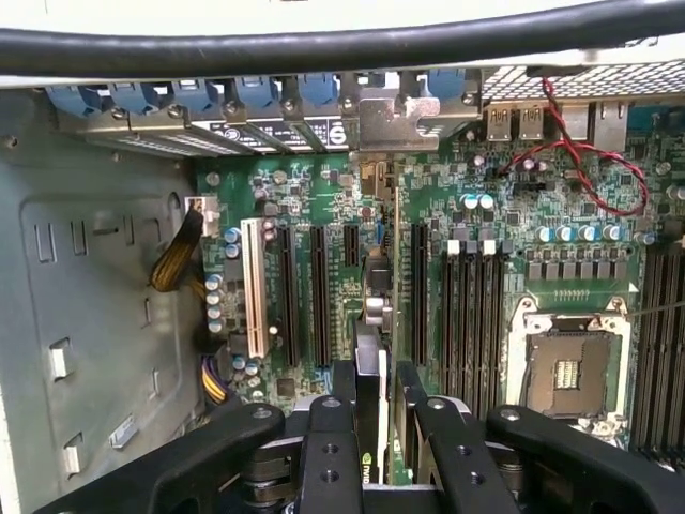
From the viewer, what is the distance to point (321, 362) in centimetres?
26.7

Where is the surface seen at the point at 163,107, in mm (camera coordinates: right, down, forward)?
(-62, -54, 146)

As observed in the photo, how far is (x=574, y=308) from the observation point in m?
0.261

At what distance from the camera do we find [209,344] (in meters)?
0.266

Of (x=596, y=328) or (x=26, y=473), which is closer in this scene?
(x=26, y=473)

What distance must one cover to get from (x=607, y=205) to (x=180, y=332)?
266 mm

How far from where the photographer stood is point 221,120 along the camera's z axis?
149 mm

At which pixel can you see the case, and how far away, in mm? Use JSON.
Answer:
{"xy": [87, 300], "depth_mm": 167}

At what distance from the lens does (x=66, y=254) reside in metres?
0.155

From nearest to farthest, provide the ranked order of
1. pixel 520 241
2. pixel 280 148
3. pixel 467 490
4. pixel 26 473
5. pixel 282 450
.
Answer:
pixel 467 490 < pixel 282 450 < pixel 26 473 < pixel 280 148 < pixel 520 241

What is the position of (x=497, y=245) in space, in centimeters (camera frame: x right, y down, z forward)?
(9.4, -1.0, 25.3)

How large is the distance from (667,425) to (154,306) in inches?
12.74

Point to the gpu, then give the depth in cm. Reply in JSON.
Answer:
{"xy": [370, 375], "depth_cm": 13.8}

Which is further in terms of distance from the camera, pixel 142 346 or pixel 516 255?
pixel 516 255

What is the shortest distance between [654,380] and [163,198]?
0.319 metres

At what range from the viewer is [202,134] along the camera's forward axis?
167 mm

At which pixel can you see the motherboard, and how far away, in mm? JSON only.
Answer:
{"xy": [309, 183], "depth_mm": 258}

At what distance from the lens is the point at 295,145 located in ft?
0.710

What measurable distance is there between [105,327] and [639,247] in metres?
0.295

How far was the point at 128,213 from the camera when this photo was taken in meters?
0.199
